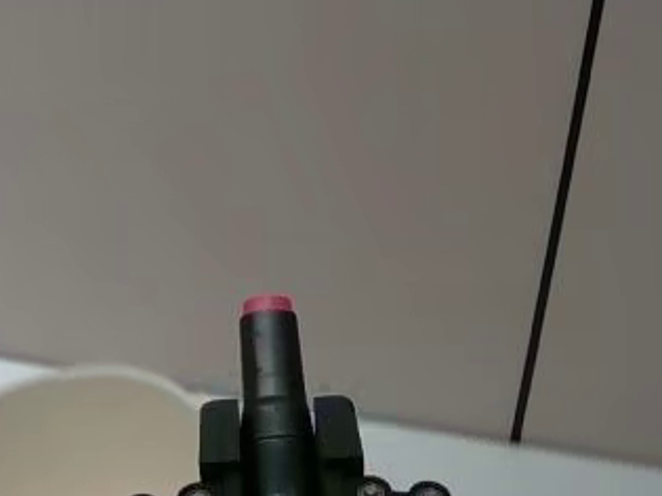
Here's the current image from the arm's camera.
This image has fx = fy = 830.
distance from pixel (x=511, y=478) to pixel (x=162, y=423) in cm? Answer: 20.0
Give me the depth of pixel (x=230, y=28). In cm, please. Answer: 32.8
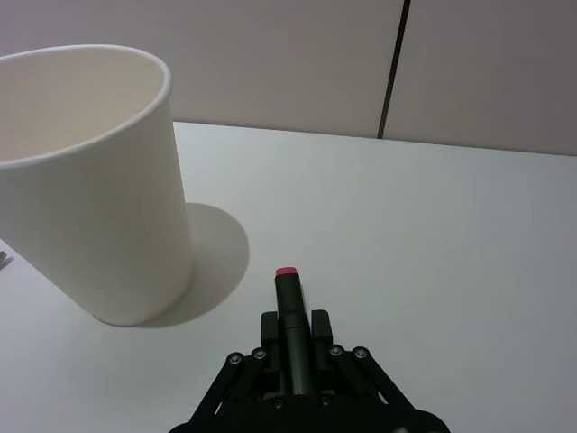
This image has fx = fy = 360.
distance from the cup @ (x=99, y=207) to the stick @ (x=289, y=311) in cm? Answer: 9.0
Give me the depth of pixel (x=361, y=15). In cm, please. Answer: 25.0
